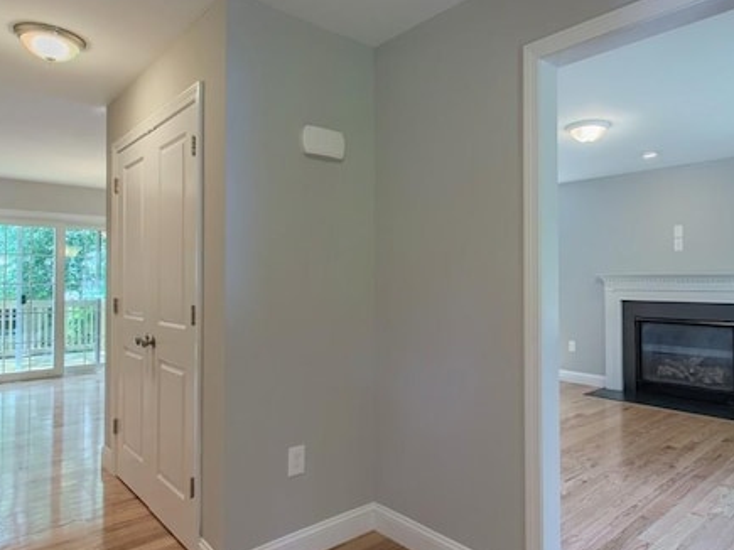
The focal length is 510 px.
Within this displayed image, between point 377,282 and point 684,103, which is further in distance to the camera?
point 684,103

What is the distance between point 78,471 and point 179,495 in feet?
4.64

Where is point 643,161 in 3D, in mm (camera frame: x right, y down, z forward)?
(2692, -1108, 4651)

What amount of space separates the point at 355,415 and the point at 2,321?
591 cm

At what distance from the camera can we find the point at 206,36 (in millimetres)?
2242

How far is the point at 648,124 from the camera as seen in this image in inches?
140

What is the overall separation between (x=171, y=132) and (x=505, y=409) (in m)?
1.99

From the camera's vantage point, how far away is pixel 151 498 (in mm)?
2752

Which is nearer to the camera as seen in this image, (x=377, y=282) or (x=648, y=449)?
(x=377, y=282)

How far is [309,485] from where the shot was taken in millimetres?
2289

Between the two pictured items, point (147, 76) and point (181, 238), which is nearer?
point (181, 238)

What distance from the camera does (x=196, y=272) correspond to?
226 cm

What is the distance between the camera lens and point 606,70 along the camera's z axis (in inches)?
106

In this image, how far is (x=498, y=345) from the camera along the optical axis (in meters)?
1.93

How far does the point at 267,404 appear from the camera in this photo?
2174 millimetres

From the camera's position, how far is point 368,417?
8.20 feet

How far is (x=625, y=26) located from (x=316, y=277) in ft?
5.06

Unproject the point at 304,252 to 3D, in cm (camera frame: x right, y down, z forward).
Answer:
(-27, -10, 229)

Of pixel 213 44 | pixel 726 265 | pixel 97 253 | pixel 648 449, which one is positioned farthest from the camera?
pixel 97 253

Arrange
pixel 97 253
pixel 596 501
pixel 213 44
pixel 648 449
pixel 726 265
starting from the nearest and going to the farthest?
pixel 213 44
pixel 596 501
pixel 648 449
pixel 726 265
pixel 97 253

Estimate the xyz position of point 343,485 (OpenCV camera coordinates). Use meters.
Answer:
(-0.10, 0.98, 2.40)

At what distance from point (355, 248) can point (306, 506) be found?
3.89 feet

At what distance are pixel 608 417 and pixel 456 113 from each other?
3.38 m
